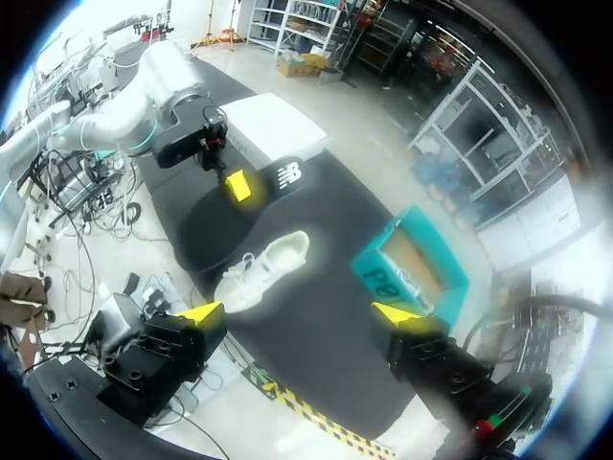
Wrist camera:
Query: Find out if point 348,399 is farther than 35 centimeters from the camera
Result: yes
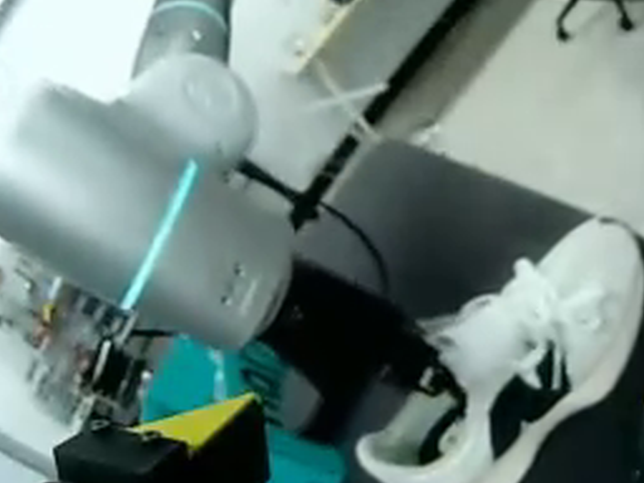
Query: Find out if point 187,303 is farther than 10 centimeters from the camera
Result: yes
